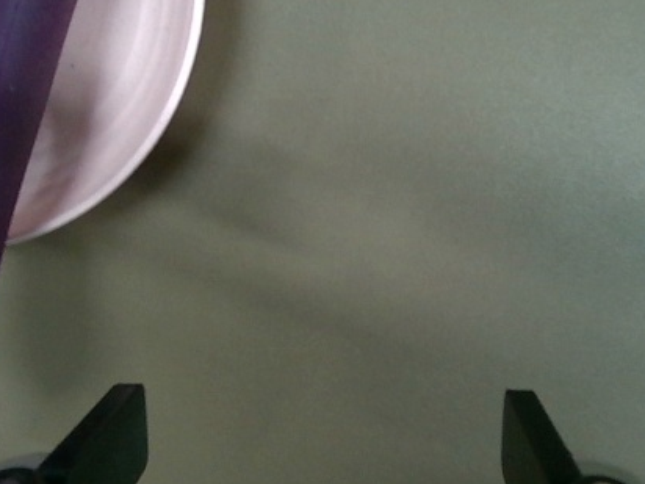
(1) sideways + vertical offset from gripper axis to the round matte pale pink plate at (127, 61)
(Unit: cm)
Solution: To center the round matte pale pink plate at (127, 61) on the tool axis, the gripper moves 7.5 centimeters to the left and 10.5 centimeters up.
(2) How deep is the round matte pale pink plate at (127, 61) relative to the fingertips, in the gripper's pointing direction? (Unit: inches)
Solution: 2.5 inches forward.
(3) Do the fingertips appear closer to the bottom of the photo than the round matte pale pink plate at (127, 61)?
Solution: Yes.
